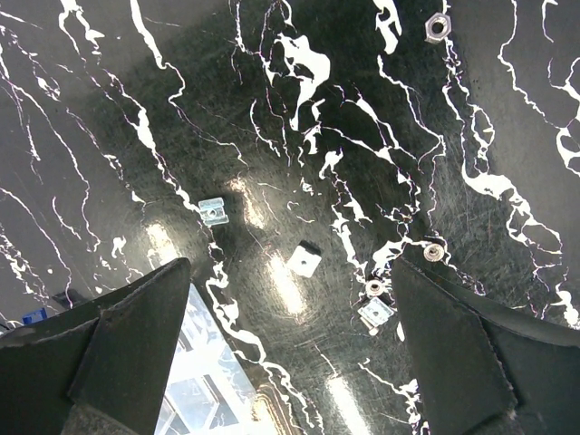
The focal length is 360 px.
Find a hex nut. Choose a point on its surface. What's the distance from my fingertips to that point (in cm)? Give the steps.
Where the fingertips would meet: at (289, 267), depth ≈ 14.9 cm
Hex nut: at (438, 26), depth ≈ 20.3 cm
Forward = object depth − fingertip depth = 20.3 − 14.9 = 5.4 cm
Right of the fingertips ≈ 8.5 cm
Down from the fingertips ≈ -13.2 cm
Distance = √(forward² + right² + down²) = √(5.4² + 8.5² + (-13.2)²) = 16.6 cm
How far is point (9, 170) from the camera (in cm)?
28.9
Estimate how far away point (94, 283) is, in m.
0.314
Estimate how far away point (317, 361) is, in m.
0.299
